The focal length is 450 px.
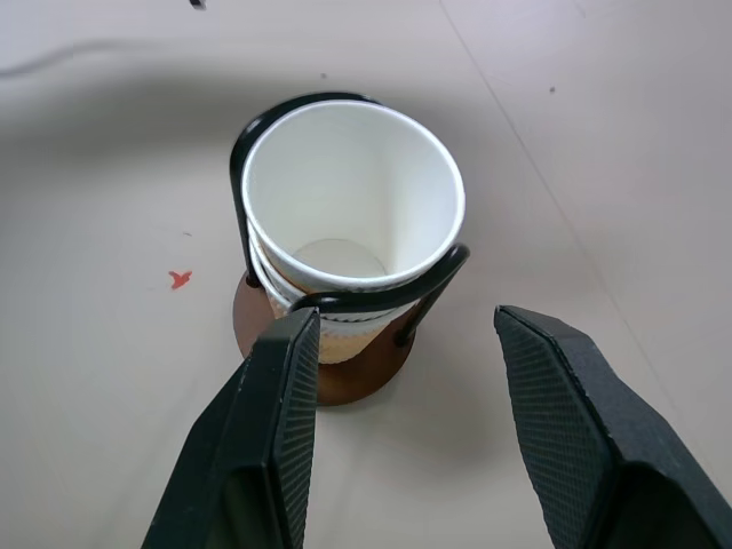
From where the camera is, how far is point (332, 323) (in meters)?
0.159

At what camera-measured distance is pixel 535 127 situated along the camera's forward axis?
0.352 meters

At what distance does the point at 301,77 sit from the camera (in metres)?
0.333

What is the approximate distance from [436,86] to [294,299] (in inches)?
10.29

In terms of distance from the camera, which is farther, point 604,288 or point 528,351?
point 604,288

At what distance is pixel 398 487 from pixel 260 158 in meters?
0.169

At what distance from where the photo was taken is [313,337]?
0.092 m

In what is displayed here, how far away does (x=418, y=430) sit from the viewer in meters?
0.238

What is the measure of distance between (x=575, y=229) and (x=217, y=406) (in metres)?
0.309

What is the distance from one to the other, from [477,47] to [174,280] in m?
0.311

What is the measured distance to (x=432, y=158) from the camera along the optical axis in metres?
0.173

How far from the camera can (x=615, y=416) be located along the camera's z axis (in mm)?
63

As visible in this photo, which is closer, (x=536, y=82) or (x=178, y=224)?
(x=178, y=224)

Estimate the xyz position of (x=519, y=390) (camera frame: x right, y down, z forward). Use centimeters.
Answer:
(3.2, 2.3, 9.1)

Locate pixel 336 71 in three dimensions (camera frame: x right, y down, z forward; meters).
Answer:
(-0.018, -0.155, 0.341)

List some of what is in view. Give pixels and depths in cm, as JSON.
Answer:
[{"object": "top cup", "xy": [353, 193], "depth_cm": 21.1}]

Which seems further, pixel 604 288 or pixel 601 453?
pixel 604 288

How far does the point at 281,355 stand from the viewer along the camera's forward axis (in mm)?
76
